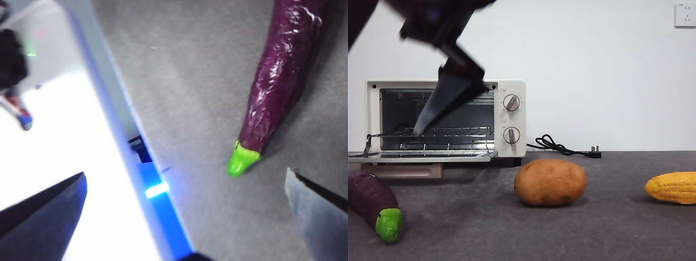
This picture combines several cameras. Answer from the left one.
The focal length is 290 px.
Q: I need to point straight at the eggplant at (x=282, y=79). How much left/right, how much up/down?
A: Slide 6.2 cm to the right and 2.8 cm up.
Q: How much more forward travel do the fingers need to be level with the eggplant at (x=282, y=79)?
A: The eggplant at (x=282, y=79): 9.1 cm.
